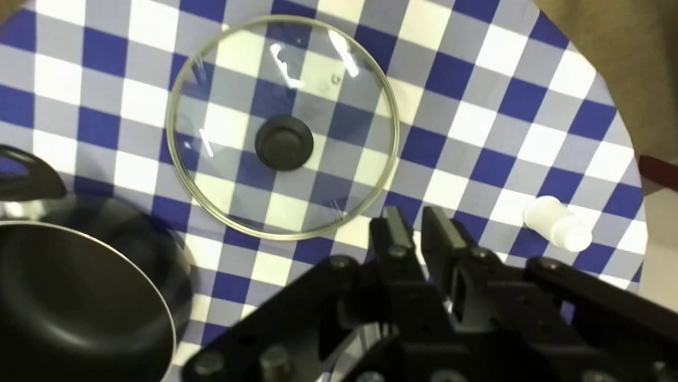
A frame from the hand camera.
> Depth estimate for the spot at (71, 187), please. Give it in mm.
461
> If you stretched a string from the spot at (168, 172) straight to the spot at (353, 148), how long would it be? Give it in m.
0.213
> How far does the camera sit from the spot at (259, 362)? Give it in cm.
8.3
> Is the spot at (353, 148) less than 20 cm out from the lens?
no
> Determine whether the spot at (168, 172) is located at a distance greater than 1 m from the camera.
no
